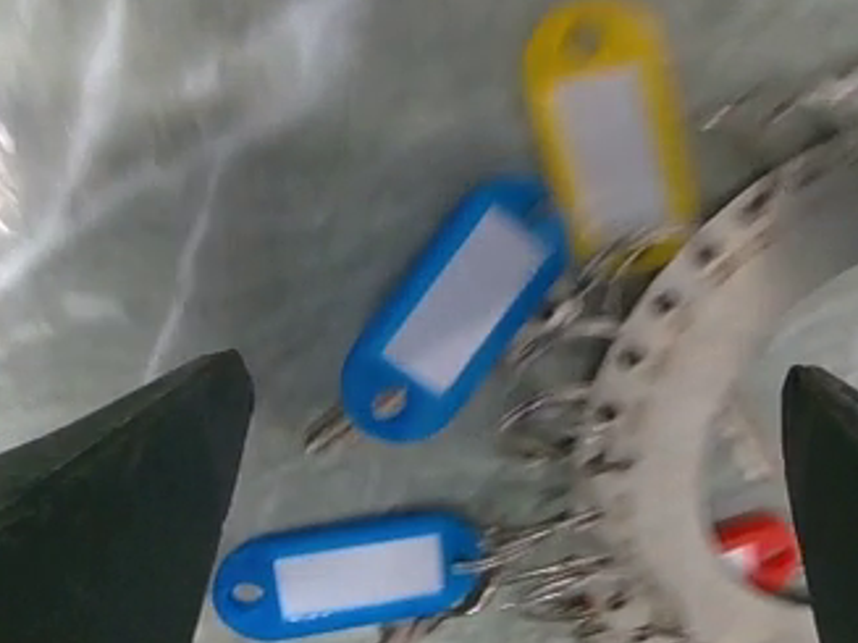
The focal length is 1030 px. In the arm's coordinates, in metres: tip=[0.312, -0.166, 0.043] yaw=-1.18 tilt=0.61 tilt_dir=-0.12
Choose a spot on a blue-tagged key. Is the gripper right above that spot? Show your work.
Blue-tagged key: at (481, 276)
Where the gripper would land: (461, 300)
Offset right in the picture ~ 0.004 m
Offset up in the picture ~ 0.004 m
Picture right, in the arm's axes = (cos(yaw), sin(yaw)) = (cos(-1.18), sin(-1.18)) = (0.381, -0.925)
Picture up, in the arm's axes = (-sin(yaw), cos(yaw)) = (0.925, 0.381)
Move = offset right * picture right + offset up * picture up = 0.004 * (0.381, -0.925) + 0.004 * (0.925, 0.381) = (0.005, -0.002) m
New position = tip + move = (0.312, -0.166) + (0.005, -0.002) = (0.317, -0.168) m
Length of the move = sqrt(0.005**2 + (-0.002)**2) = 0.005 m
Lined up (within 0.02 m)? 0.005 < 0.02, so yes
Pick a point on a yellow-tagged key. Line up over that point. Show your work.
Yellow-tagged key: at (602, 98)
Where the gripper would land: (461, 300)
Offset right in the picture ~ 0.026 m
Offset up in the picture ~ 0.034 m
Picture right, in the arm's axes = (cos(yaw), sin(yaw)) = (cos(-1.18), sin(-1.18)) = (0.381, -0.925)
Picture up, in the arm's axes = (-sin(yaw), cos(yaw)) = (0.925, 0.381)
Move = offset right * picture right + offset up * picture up = 0.026 * (0.381, -0.925) + 0.034 * (0.925, 0.381) = (0.041, -0.011) m
New position = tip + move = (0.312, -0.166) + (0.041, -0.011) = (0.353, -0.177) m
Length of the move = sqrt(0.041**2 + (-0.011)**2) = 0.042 m
Lined up to begin with (within 0.02 m)? 0.042 >= 0.02, so no
